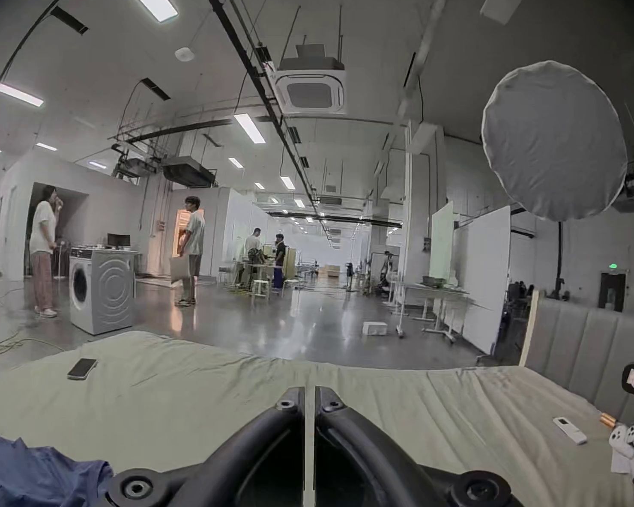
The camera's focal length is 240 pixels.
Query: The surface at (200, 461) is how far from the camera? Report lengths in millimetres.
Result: About 303 millimetres.
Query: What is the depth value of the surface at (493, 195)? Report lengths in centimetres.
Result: About 615.8 centimetres.
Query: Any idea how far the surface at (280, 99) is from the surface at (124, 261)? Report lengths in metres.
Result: About 3.006 metres.
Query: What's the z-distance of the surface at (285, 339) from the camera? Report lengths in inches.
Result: About 105.3 inches.
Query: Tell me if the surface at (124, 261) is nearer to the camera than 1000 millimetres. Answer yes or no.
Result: No.
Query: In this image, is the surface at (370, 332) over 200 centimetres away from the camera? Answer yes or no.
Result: Yes.
